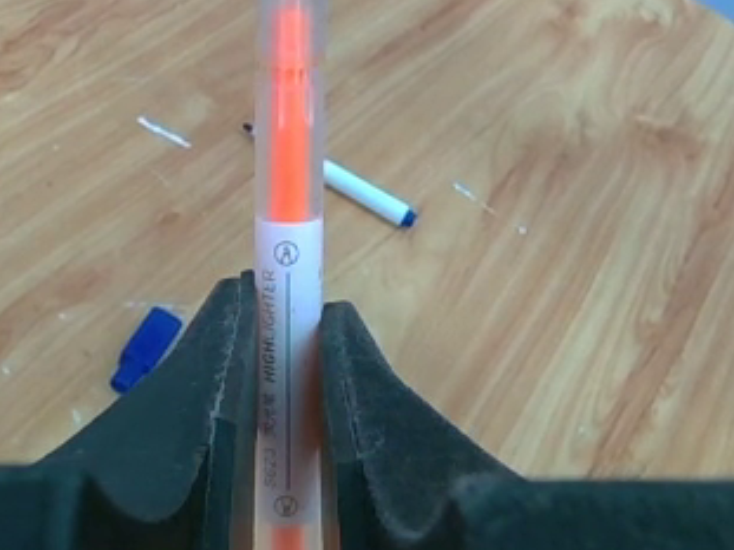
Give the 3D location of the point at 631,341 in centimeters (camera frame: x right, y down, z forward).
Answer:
(11.6, 2.8, 42.1)

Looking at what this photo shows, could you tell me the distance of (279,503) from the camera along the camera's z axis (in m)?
0.139

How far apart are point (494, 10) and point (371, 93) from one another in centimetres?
12.6

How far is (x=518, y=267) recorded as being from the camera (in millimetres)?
423

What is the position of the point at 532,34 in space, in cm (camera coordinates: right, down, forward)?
(9.6, -14.1, 53.6)

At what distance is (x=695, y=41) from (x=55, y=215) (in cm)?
42.8

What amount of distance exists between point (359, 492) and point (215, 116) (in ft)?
1.166

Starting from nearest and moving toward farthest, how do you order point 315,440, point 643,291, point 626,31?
point 315,440, point 643,291, point 626,31

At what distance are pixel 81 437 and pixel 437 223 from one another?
1.114ft

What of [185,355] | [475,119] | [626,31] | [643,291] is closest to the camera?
[185,355]

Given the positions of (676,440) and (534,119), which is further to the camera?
(534,119)

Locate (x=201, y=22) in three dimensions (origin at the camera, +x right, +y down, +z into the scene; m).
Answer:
(-0.082, -0.126, 0.446)

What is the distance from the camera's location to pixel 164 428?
0.091 metres

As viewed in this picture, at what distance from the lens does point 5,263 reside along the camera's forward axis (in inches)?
13.15

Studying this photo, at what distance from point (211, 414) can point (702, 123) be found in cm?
50.0

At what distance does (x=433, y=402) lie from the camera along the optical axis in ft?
1.200

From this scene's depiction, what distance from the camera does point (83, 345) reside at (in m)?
0.327

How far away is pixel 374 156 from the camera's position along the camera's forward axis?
0.433 meters

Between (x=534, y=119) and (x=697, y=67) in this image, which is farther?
(x=697, y=67)

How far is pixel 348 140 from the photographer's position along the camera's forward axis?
433 millimetres

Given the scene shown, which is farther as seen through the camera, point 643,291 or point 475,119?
point 475,119

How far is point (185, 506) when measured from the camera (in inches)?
2.80

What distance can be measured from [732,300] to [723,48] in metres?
0.216
